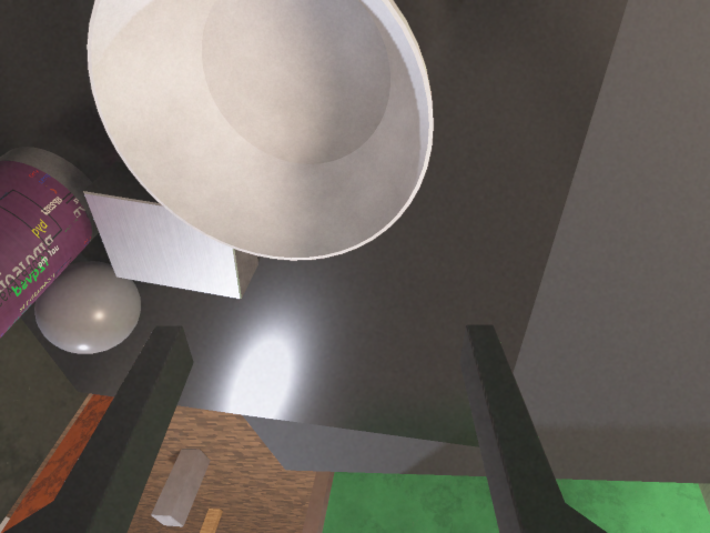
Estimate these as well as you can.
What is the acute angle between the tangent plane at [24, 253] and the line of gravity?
0 deg
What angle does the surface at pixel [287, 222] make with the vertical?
18 deg
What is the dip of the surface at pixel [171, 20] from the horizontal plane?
63 deg
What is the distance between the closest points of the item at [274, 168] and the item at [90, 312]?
112 millimetres
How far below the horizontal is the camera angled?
47 deg
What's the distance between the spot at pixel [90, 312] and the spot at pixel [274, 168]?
141 millimetres
